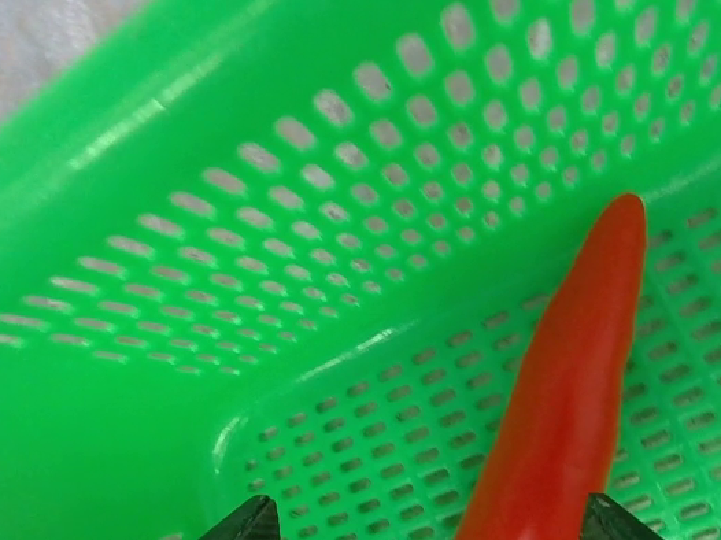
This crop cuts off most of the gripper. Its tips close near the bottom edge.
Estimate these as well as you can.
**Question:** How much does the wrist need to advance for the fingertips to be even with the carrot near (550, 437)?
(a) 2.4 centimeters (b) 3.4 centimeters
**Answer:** (b) 3.4 centimeters

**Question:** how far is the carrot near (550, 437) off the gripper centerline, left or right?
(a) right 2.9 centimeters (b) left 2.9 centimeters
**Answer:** (a) right 2.9 centimeters

